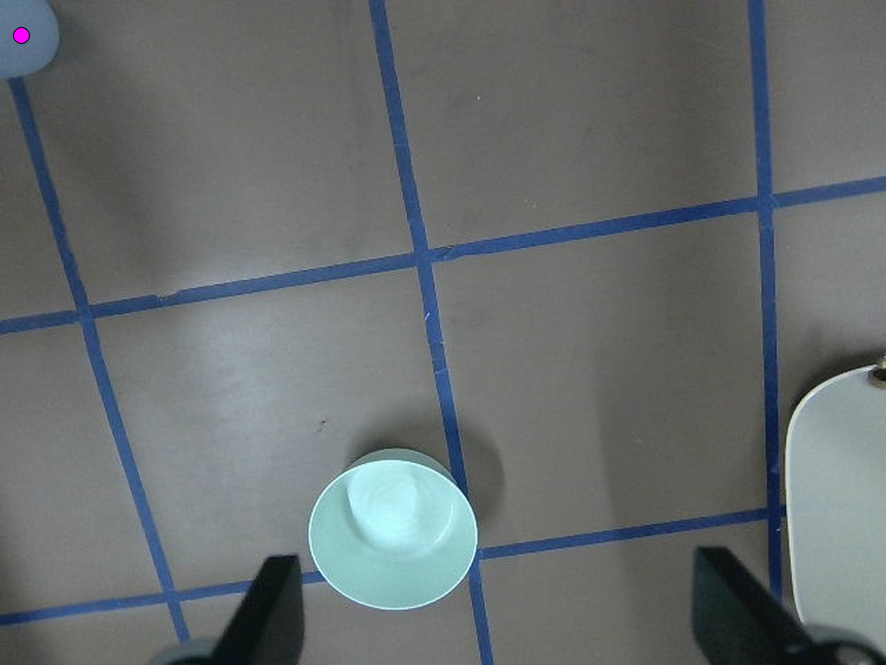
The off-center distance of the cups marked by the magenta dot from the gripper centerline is 25.4 centimeters left.
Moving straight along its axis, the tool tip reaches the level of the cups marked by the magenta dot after 22.5 centimeters.
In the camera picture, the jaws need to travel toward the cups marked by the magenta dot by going up.
